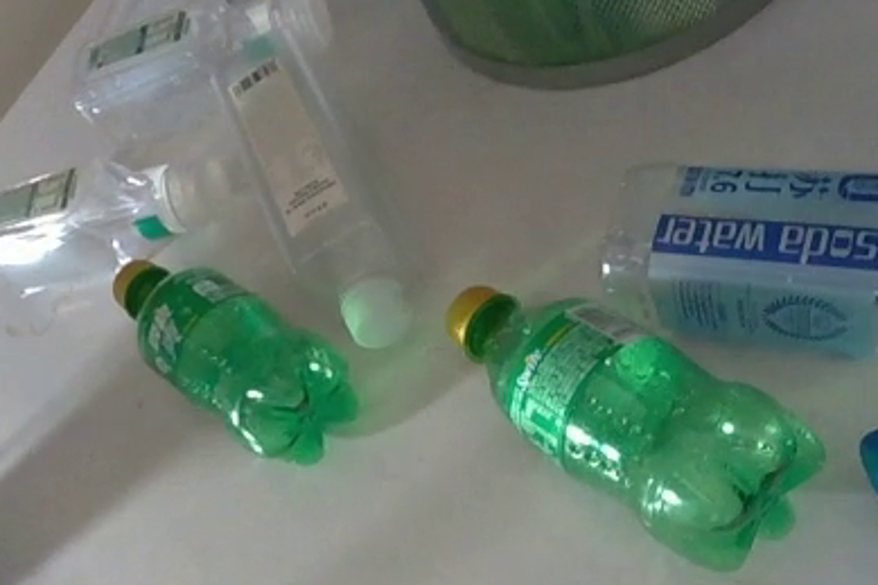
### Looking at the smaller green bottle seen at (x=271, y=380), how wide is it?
56 mm.

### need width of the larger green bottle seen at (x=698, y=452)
57 mm.

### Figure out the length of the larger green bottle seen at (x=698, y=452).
158 mm.

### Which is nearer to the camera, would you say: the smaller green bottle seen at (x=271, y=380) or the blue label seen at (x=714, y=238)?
The blue label.

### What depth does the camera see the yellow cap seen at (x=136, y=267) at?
474 mm.

